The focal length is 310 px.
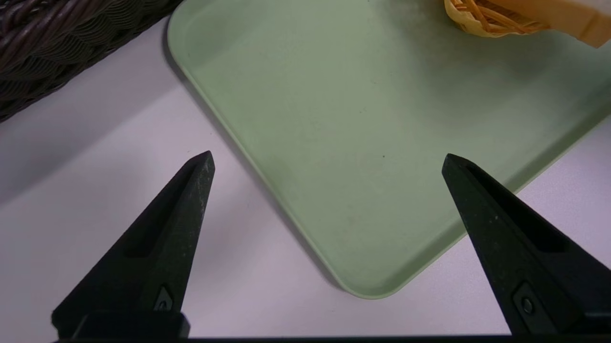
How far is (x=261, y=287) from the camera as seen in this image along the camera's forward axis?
234 mm

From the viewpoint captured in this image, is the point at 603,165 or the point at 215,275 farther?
the point at 603,165

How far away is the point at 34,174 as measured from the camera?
0.222 m

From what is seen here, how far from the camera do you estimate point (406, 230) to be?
9.63 inches

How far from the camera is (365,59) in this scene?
247mm

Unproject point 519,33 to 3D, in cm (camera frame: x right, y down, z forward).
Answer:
(14.5, -9.5, 20.6)

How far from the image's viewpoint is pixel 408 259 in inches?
9.58

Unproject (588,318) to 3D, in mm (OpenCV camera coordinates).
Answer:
(58, 30, 62)

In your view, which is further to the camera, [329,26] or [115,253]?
[329,26]

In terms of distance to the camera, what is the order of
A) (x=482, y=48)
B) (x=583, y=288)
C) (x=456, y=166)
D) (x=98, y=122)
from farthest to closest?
1. (x=482, y=48)
2. (x=98, y=122)
3. (x=456, y=166)
4. (x=583, y=288)

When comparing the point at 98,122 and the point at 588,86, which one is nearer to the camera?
the point at 98,122

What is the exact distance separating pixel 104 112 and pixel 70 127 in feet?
0.086

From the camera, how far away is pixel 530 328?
78mm

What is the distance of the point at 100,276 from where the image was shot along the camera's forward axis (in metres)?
0.069

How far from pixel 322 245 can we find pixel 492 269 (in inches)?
6.06

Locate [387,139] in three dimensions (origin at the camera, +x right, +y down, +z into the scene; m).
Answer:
(0.066, -0.027, 0.246)

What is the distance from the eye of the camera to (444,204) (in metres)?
0.248

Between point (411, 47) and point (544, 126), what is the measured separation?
13.3 cm

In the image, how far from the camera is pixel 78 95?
22.7 centimetres

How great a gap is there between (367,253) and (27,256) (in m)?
0.249

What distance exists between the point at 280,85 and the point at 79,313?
20.5 cm

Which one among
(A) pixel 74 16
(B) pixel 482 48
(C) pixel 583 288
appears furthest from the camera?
(B) pixel 482 48

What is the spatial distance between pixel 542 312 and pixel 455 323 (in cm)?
20.7
